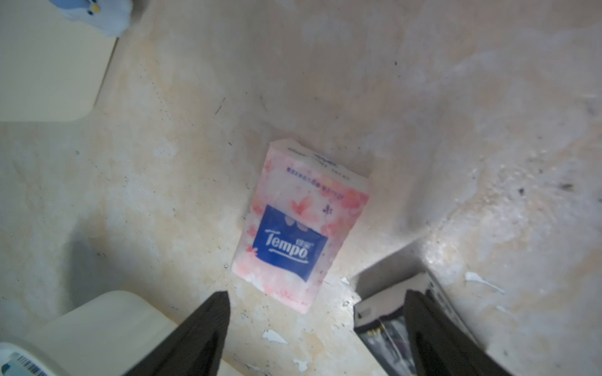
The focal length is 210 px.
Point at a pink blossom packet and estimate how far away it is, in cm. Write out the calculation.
Position in the image: (310, 199)
Edges: (258, 288), (326, 158)
Span in the image = √((326 − 258)² + (288 − 158)²) = 147 px
Actual span ≈ 7.9 cm
Distance from the camera = focal length × actual span / span in the image = 210 × 7.9 / 147 = 11.3 cm
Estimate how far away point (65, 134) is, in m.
0.171
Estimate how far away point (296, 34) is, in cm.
10.9
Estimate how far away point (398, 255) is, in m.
0.121
